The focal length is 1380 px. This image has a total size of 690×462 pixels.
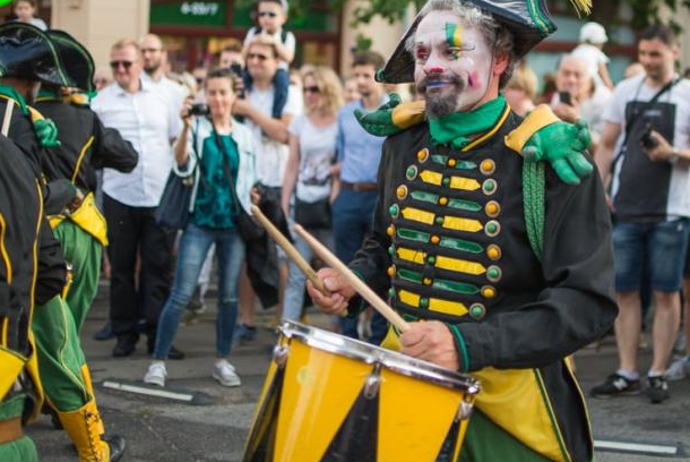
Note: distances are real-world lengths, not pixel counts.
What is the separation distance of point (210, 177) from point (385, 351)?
5599 mm

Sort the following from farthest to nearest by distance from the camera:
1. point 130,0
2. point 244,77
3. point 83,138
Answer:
point 130,0 > point 244,77 > point 83,138

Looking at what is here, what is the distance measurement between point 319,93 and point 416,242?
6112 millimetres

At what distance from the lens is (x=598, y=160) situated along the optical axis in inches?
362

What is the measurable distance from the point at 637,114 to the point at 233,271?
2.74m

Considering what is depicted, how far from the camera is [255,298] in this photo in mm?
11232

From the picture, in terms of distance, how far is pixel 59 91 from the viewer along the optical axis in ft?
23.1

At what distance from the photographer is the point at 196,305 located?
38.1 feet

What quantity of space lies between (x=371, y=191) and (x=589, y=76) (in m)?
2.47

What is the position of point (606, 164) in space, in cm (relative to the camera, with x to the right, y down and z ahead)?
(172, -43, 914)

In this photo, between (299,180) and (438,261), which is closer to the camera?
(438,261)

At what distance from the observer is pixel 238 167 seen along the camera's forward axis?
343 inches

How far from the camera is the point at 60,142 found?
6.93 metres

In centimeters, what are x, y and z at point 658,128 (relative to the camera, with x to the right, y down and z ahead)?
(198, -64, 877)

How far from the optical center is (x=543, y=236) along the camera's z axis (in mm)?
3517

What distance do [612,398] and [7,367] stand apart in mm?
6156

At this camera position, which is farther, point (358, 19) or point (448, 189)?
point (358, 19)

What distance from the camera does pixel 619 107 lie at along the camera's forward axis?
29.4ft

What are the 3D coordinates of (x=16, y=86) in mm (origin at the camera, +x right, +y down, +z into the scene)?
(-1611, -707, 6745)

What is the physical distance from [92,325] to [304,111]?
2.42 meters

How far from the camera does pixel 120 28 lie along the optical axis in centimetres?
2091

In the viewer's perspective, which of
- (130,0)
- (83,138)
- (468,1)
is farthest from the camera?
(130,0)

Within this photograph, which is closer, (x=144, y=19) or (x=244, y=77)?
(x=244, y=77)
